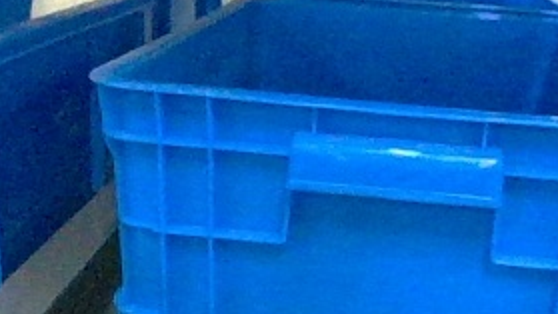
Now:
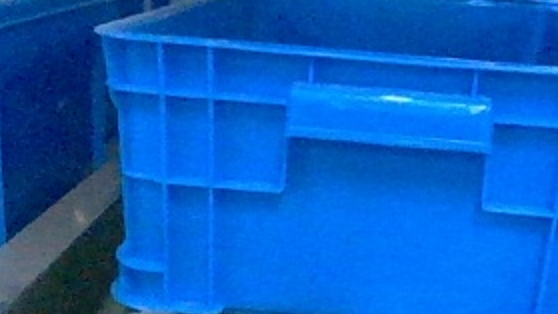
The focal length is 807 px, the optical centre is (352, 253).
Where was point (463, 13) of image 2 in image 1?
[470, 28]
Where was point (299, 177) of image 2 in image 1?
[301, 227]
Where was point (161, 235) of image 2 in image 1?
[159, 283]
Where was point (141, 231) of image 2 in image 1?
[138, 278]
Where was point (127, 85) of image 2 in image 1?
[123, 132]
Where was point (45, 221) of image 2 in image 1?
[42, 256]
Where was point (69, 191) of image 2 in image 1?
[67, 219]
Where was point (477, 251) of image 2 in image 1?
[485, 301]
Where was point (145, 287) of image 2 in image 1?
out of view
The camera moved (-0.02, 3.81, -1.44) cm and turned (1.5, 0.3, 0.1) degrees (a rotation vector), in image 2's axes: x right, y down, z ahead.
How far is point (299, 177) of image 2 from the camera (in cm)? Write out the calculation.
Same point in image 1: (301, 227)
Lens distortion: small
Corrected for the turn = (301, 227) rotated by (-1.5, -0.3, -0.1) degrees = (297, 248)
Parallax in y = 248 - 177 = 71 px
Pixels from centre = 248 - 253 = -5 px
Depth = (focal length · move down - pixels from centre · move ahead) / parallax = (807 · 3.81 - (-5) · (-1.44)) / 71 = (3074.67 - 7.2) / 71 = 3067.47 / 71 = 43.2 cm
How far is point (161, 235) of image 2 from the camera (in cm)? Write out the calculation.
Same point in image 1: (159, 283)
Lens distortion: small
Corrected for the turn = (159, 283) rotated by (-1.5, -0.3, -0.1) degrees = (154, 305)
Parallax in y = 305 - 235 = 70 px
Pixels from centre = 305 - 253 = 52 px
Depth = (focal length · move down - pixels from centre · move ahead) / parallax = (807 · 3.81 - 52 · (-1.44)) / 70 = (3074.67 - (-74.88)) / 70 = 3149.55 / 70 = 45.0 cm
